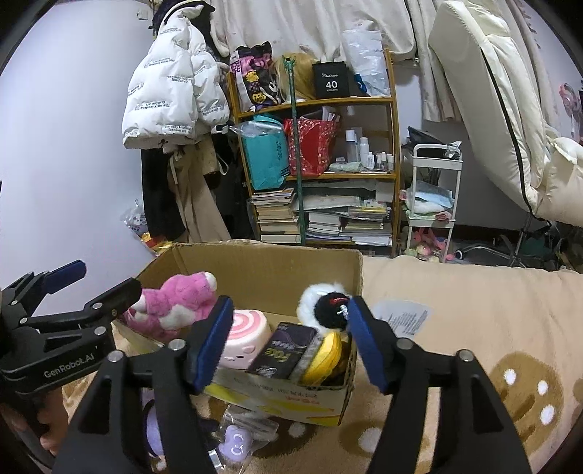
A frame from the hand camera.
Give a pixel on the pink plush bear, and its distance along the optical axis in inches. It may not be in the frame, in which case answer "N/A". Answer: (x=175, y=303), 7.8 inches
How far from the camera would you say pixel (x=328, y=132) is? Answer: From where the picture was taken, pixel (x=328, y=132) is about 33.7 inches away.
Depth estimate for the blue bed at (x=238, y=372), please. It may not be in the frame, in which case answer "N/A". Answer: N/A
Guess how far the cardboard box at (x=262, y=266) is from the lens. It may not be in the frame, in which case answer "N/A". Answer: The camera depth at the cardboard box at (x=262, y=266) is 10.2 inches.
